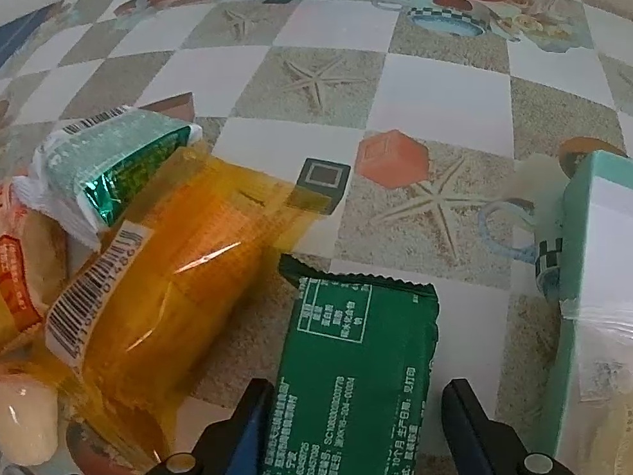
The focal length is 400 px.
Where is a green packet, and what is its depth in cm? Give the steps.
Pixel: (360, 342)
Edges: (277, 389), (424, 404)
Span in the image = √((424 − 277)² + (404 − 389)²) = 148 px
Actual span ≈ 4.0 cm
Distance = focal length × actual span / span in the image = 400 × 4.0 / 148 = 10.8 cm
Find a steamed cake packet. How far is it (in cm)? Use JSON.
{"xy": [92, 165], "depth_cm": 11.4}
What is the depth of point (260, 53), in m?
0.19
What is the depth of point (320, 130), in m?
0.17
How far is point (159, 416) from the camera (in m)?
0.12
